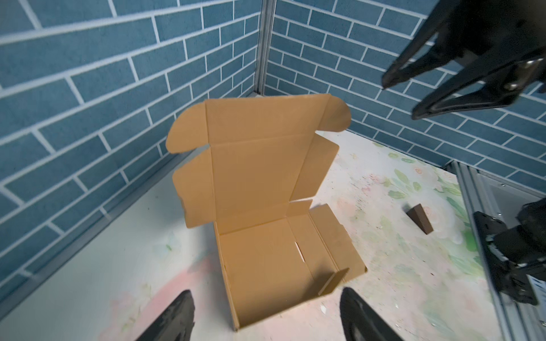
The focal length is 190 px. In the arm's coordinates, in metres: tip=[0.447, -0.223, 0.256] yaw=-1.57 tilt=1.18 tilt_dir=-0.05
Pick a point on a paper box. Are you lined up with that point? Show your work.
Paper box: at (287, 251)
Spot straight below the gripper: (243, 334)
Offset right in the picture ≈ 0.074 m
Offset up in the picture ≈ 0.120 m
Picture right, in the arm's axes = (cos(yaw), sin(yaw)) = (cos(-1.57), sin(-1.57)) = (0.001, -1.000)
Picture up, in the arm's axes = (-sin(yaw), cos(yaw)) = (1.000, 0.001)
Move = offset right * picture right + offset up * picture up = 0.074 * (0.001, -1.000) + 0.120 * (1.000, 0.001) = (0.120, -0.074) m
Target = tip + move = (0.447, -0.223) + (0.120, -0.074) = (0.567, -0.297) m
Length of the move = sqrt(0.120^2 + (-0.074)^2) = 0.141 m
Lined up (within 0.02 m)? 0.141 >= 0.02, so no
